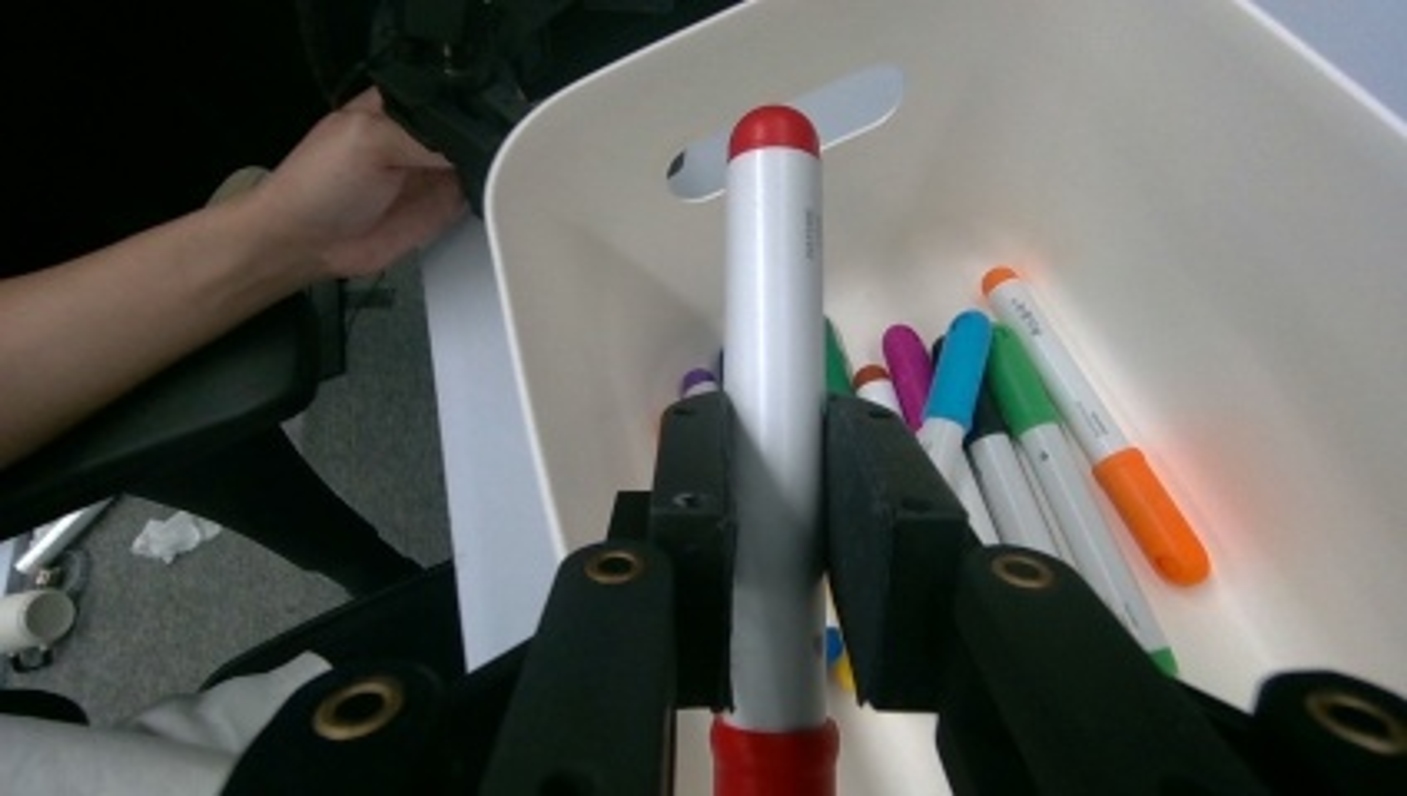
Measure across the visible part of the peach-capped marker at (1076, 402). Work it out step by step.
True size: about 13.0 cm
Endpoints: (989, 271), (1197, 583)
Apparent size = sqrt((1197 - 989)^2 + (583 - 271)^2) = 375 px
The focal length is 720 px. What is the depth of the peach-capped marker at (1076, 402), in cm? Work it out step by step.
Depth = focal length * true size / apparent size = 720 * 13.0 / 375 = 25.0 cm
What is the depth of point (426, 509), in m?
1.111
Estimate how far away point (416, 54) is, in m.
0.269
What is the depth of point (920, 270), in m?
0.293
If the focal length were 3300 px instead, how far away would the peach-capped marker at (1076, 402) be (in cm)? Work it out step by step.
Depth = focal length * true size / apparent size = 3300 * 13.0 / 375 = 114.4 cm
